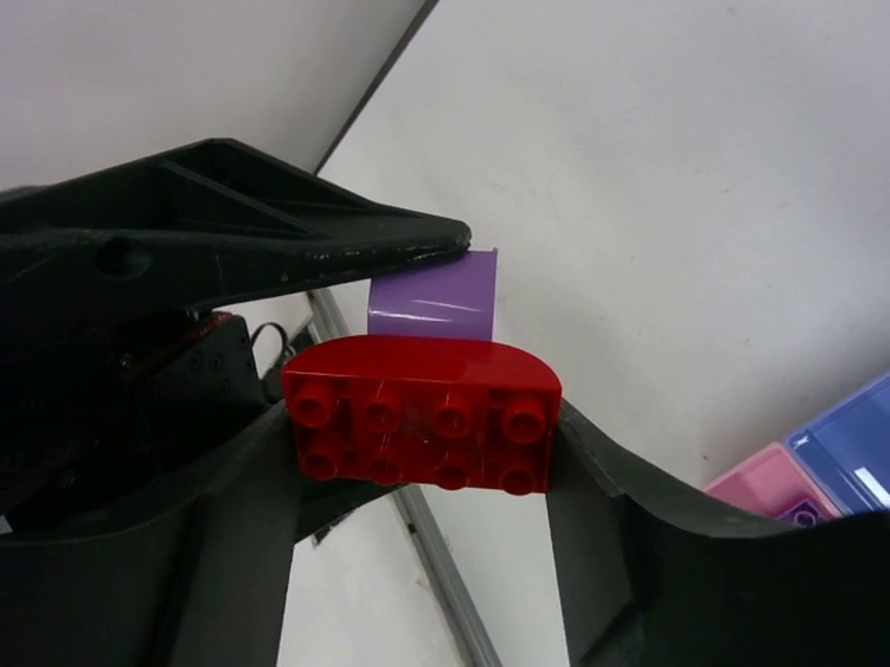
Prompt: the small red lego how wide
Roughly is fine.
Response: 3 centimetres.

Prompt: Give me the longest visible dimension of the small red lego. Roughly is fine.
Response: 6 centimetres.

